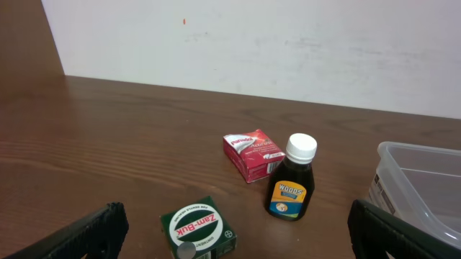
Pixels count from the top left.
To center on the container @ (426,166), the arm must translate right.
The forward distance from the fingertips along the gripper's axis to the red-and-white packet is 22.2 cm.
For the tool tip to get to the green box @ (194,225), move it 3.9 cm to the left, 12.7 cm down and 10.6 cm forward.
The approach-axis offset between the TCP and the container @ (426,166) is 16.3 cm.
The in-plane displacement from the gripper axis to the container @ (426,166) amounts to 23.7 cm to the right and 9.2 cm down.
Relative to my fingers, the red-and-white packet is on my right.
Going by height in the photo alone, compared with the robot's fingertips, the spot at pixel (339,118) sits higher.
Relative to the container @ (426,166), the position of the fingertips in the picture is lower.
